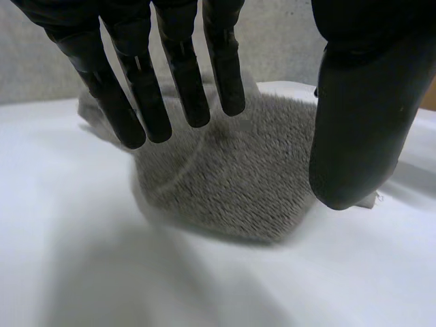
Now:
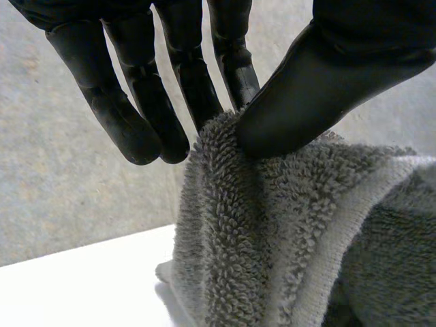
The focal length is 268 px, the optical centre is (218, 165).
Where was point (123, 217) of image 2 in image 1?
[16, 81]
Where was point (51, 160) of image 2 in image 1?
out of view
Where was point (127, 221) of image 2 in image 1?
[21, 86]
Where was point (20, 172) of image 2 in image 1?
out of view
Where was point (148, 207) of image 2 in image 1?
[48, 74]
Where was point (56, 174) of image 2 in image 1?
out of view
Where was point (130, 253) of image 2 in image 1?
[23, 115]
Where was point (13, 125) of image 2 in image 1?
out of view
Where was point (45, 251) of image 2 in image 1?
out of view
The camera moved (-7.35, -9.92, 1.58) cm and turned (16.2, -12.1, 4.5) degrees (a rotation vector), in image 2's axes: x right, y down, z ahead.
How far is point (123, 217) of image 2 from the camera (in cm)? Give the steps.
In image 1: (16, 81)
Lens distortion: small
Without the rotation = (16, 81) rotated by (-16.2, 12.1, -4.5) degrees = (97, 176)
Parallax in y = 176 - 217 = -41 px
Pixels from centre = 176 - 165 = 11 px
Depth = (focal length × move down - pixels from centre × move ahead) / parallax = (268 × (-9.92) - 11 × 1.58) / (-41) = (-2658.56 - 17.38) / (-41) = -2675.94 / (-41) = 65.3 cm
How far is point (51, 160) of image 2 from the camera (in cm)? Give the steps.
In image 1: out of view, so can't triangulate
Depth ≈ 57.4 cm
